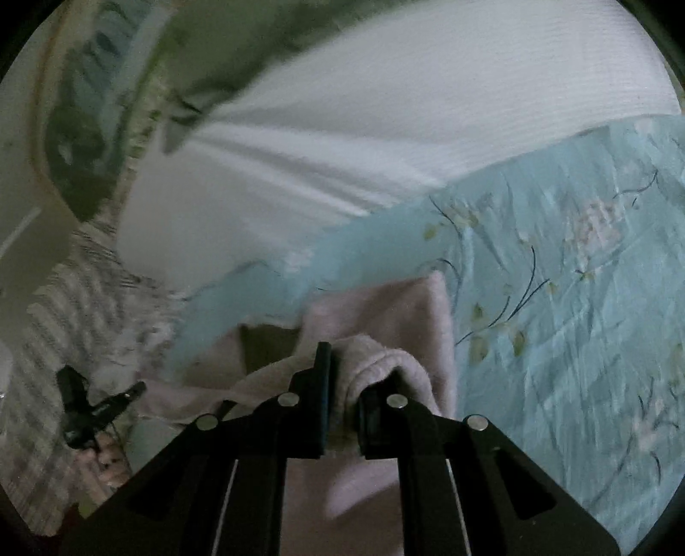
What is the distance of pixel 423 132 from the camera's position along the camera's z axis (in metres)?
0.277

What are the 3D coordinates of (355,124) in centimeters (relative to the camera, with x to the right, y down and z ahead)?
(2.1, -19.7, 29.0)

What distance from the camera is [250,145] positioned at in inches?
12.93

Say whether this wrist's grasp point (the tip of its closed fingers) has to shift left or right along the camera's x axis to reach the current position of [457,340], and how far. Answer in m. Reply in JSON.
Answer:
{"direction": "right", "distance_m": 0.088}

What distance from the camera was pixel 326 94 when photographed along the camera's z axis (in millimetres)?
272

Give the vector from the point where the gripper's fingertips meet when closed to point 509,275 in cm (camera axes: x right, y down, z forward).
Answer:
(13.3, -4.1, 4.7)

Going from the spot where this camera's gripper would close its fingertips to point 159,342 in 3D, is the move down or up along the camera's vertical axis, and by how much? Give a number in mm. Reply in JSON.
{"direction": "down", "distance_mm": 132}

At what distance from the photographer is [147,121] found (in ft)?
1.245

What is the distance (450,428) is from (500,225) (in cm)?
20.5

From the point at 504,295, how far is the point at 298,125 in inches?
12.18

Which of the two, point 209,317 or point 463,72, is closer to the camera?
point 463,72

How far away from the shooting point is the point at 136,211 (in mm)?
486

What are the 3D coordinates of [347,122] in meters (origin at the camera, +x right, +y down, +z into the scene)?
(0.011, -0.200, 0.291)

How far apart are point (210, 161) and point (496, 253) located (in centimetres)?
40.7

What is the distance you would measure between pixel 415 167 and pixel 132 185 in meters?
0.614

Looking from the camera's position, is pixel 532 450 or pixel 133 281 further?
pixel 133 281

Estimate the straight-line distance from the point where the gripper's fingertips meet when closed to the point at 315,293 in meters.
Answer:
0.215

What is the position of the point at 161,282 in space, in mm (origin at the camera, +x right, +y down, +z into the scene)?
(-526, 4, 662)

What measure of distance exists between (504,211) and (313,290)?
9.77 inches

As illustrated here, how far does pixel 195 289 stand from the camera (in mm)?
624

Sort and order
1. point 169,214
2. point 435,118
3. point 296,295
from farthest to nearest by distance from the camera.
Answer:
point 169,214, point 296,295, point 435,118

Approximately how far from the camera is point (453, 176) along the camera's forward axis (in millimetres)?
297

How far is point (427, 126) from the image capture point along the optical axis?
0.270 metres

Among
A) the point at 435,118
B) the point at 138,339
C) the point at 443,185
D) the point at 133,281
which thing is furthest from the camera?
the point at 133,281

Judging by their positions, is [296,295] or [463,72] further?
[296,295]

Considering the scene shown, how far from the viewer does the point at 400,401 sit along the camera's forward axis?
0.252 feet

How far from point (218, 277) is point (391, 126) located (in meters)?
0.471
